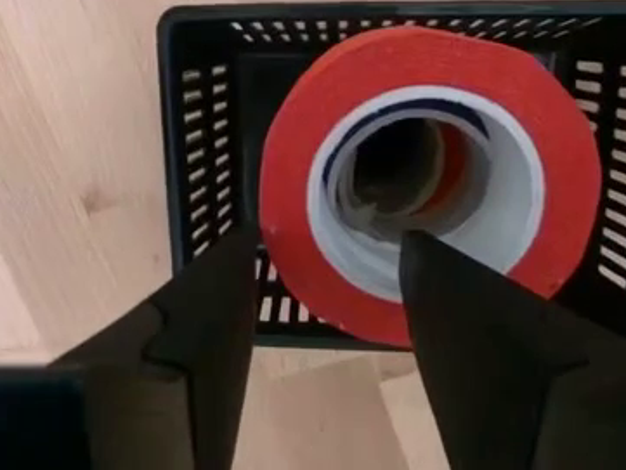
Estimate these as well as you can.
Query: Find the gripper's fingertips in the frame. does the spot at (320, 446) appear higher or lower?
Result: lower
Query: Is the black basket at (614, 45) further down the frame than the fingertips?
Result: no
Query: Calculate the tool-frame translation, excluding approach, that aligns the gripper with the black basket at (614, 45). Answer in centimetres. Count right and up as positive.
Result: 9.3, 2.8
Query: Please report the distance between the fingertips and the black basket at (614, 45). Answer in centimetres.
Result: 12.7
